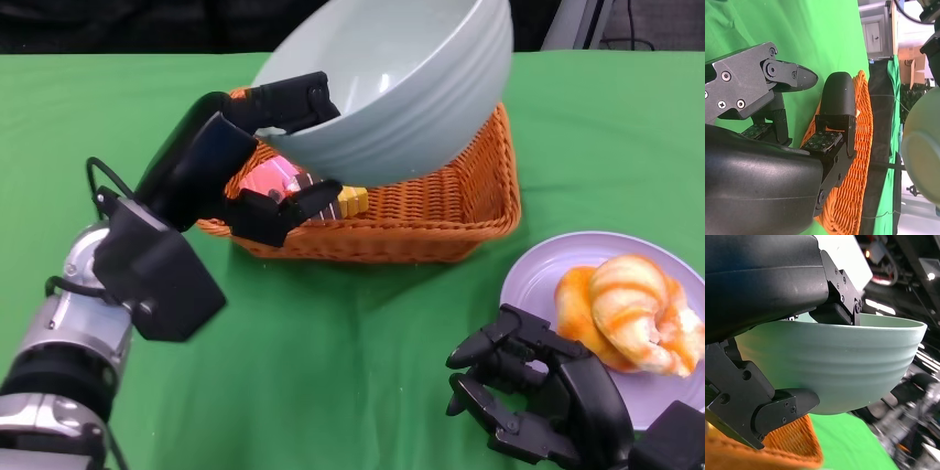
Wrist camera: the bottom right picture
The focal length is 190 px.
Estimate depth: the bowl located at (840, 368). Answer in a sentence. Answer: In this image, the depth of the bowl located at (840, 368) is roughly 9.8 cm.
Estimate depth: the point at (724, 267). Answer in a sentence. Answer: In this image, the depth of the point at (724, 267) is roughly 5.0 cm.
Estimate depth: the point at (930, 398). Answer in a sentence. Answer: In this image, the depth of the point at (930, 398) is roughly 228.8 cm.
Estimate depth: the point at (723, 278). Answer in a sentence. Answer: In this image, the depth of the point at (723, 278) is roughly 5.0 cm.
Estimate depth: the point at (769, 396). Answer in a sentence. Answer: In this image, the depth of the point at (769, 396) is roughly 8.4 cm.
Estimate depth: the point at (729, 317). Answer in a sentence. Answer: In this image, the depth of the point at (729, 317) is roughly 5.4 cm.
